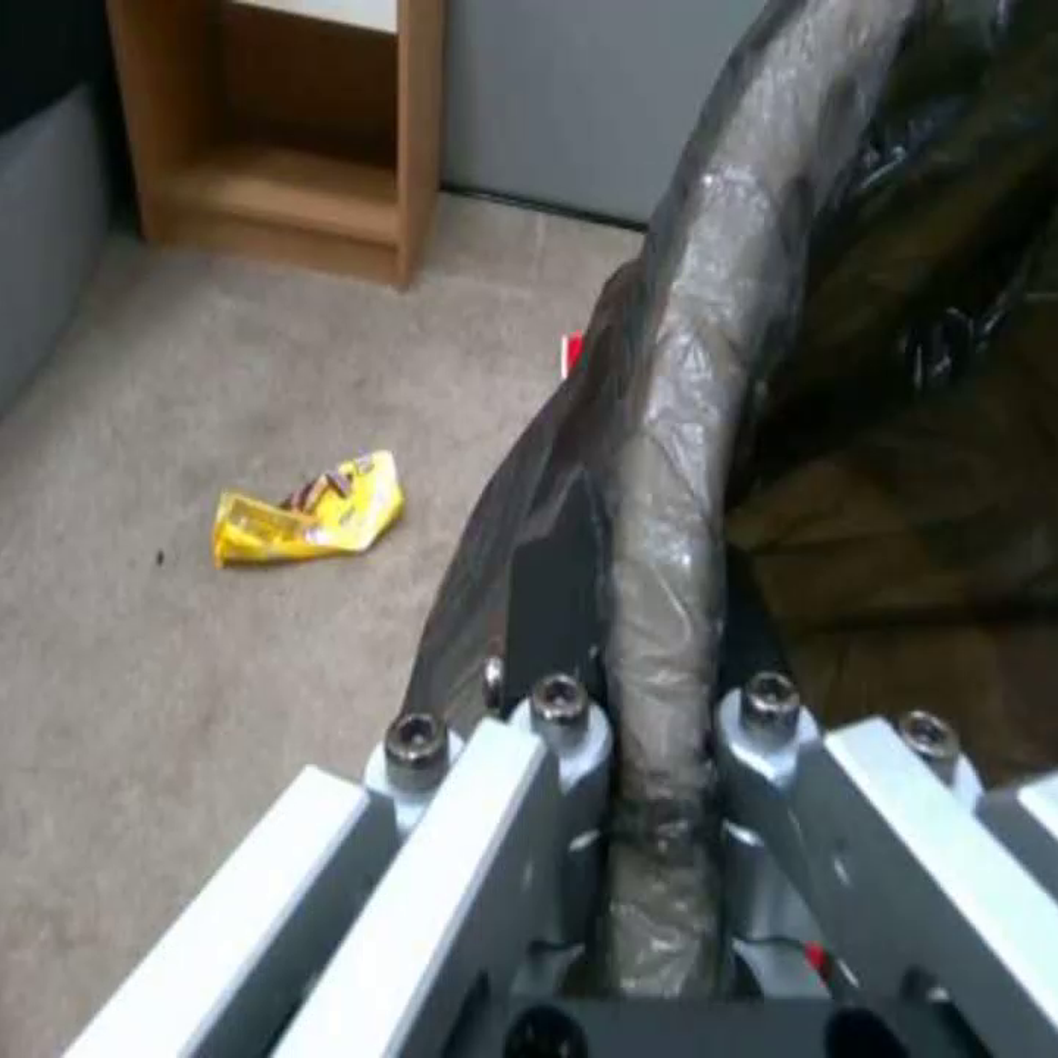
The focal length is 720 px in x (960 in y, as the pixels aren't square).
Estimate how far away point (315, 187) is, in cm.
106.3
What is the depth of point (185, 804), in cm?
54.7
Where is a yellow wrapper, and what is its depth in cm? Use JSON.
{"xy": [256, 531], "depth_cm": 68.2}
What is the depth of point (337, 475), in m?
0.752
